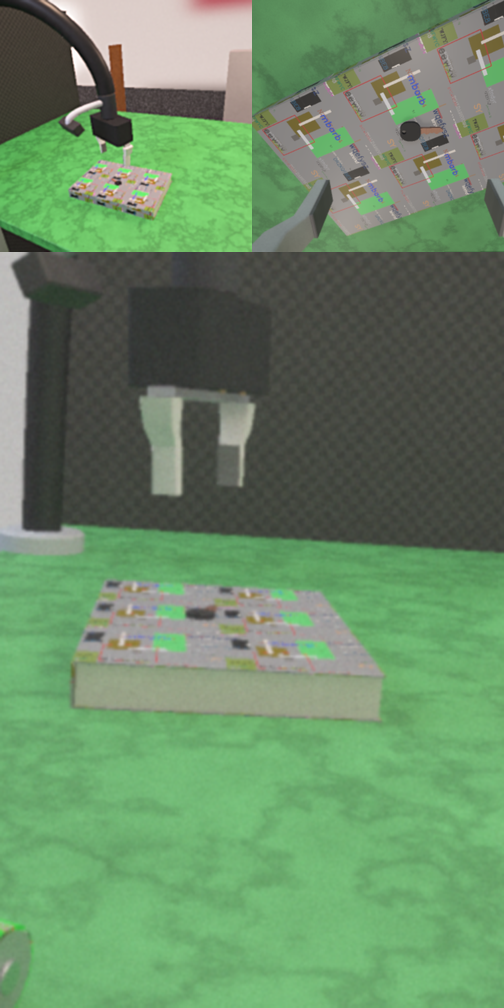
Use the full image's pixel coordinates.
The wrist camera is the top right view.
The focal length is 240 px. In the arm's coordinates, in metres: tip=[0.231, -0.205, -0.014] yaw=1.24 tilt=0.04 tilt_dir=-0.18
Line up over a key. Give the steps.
Key: at (416, 130)
Where the gripper would land: (408, 128)
Gap right in the image ≈ 0.007 m
Gap up in the image ≈ -0.003 m
Image right, in the arm's axes = (cos(yaw), sin(yaw)) = (cos(1.24), sin(1.24)) = (0.325, 0.946)
Image up, in the arm's axes = (-sin(yaw), cos(yaw)) = (-0.946, 0.325)
Move = gap right · image right + gap up · image up = 0.007 · (0.325, 0.946) + (-0.003) · (-0.946, 0.325) = (0.005, 0.006) m
Target = tip + move = (0.231, -0.205) + (0.005, 0.006) = (0.236, -0.199) m
Length of the move = √(0.005² + 0.006²) = 0.008 m
Lined up before the move (within 0.02 m)? 0.008 < 0.02, so yes
